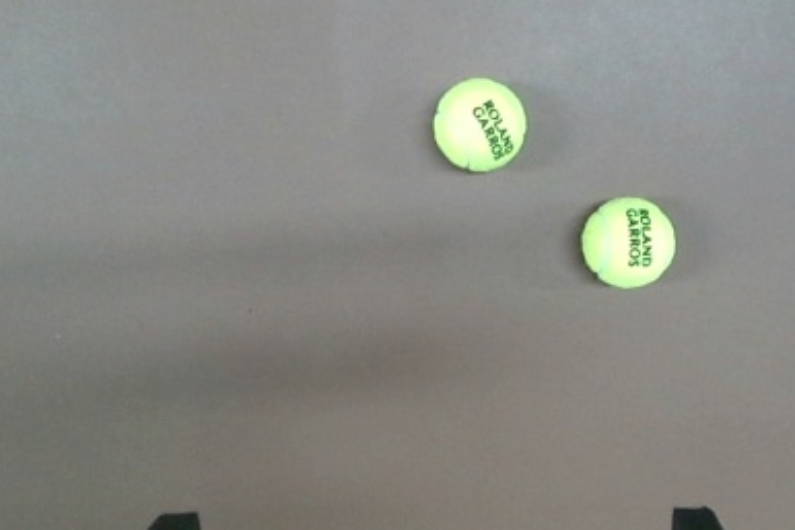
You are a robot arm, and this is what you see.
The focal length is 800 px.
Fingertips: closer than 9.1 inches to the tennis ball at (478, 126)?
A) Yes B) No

B

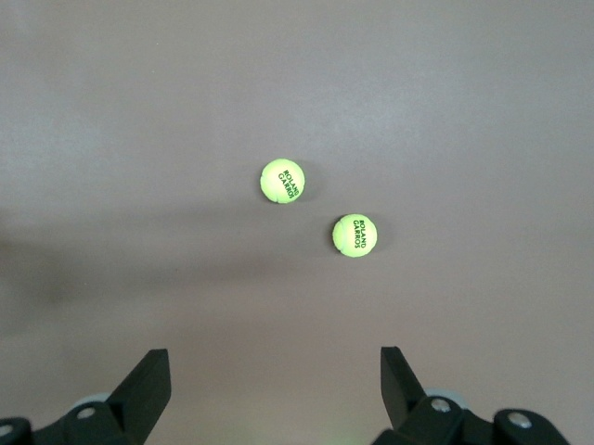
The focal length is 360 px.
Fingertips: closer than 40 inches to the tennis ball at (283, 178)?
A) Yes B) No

A

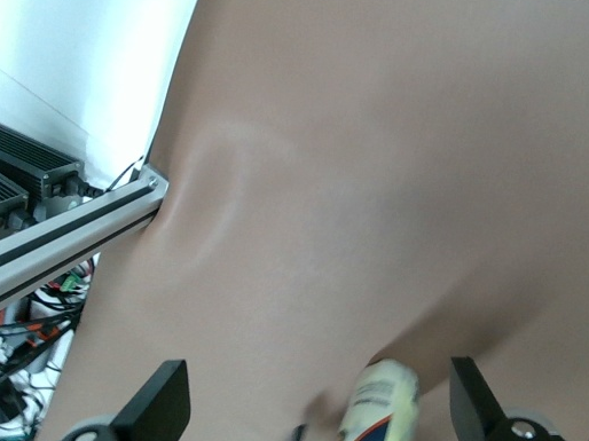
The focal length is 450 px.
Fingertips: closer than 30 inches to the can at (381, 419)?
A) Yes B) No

A

